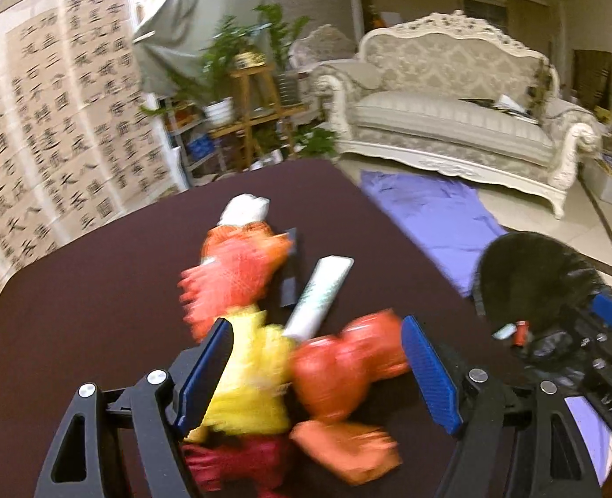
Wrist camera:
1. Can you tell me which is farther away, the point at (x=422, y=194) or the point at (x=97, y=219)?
It would be the point at (x=422, y=194).
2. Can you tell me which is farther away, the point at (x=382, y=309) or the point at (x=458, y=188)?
It would be the point at (x=458, y=188).
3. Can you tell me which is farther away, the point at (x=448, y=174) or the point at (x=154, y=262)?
It would be the point at (x=448, y=174).
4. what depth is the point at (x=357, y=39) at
11.2 ft from the camera.
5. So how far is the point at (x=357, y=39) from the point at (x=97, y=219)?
roughly 14.9 ft
